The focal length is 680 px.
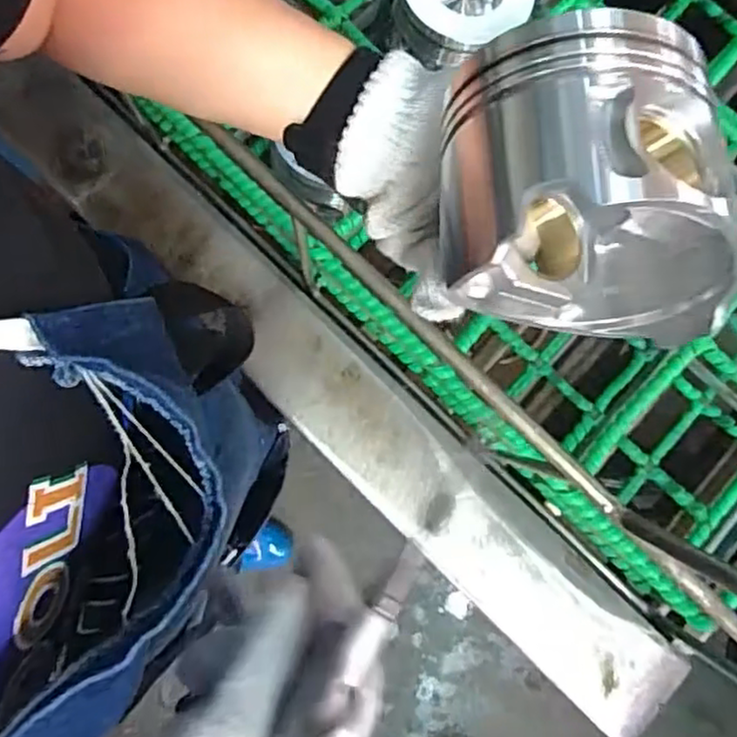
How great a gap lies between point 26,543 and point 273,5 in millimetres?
265

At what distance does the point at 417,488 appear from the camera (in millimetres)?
582

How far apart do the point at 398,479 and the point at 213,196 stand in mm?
298

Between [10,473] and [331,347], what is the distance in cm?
37.8

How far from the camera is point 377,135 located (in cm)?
31.8

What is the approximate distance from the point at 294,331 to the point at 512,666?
3.152 feet

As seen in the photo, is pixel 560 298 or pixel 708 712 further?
pixel 708 712

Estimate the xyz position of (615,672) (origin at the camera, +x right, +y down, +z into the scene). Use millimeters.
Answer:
(195, 236, 582)

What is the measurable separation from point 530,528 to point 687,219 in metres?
0.41

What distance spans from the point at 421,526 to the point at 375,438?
0.08 meters

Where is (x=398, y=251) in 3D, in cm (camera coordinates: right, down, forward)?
(1.6, -6.3, 35.3)

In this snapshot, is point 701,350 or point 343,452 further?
point 343,452

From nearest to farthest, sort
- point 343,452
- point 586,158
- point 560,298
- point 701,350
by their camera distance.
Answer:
1. point 586,158
2. point 560,298
3. point 701,350
4. point 343,452

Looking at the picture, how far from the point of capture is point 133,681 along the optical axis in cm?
27.2

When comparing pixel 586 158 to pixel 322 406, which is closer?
pixel 586 158

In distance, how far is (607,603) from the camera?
0.59 metres

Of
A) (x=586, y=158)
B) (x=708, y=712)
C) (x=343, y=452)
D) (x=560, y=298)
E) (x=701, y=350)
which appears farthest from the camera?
(x=708, y=712)

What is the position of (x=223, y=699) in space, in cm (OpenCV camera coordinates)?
(-5.8, 12.8, 28.8)

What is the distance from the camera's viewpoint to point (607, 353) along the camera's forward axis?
62.6 cm

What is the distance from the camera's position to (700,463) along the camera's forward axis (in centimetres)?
66.3

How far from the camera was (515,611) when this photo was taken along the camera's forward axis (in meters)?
0.58

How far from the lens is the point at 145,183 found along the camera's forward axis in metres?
0.58

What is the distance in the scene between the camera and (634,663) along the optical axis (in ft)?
1.93
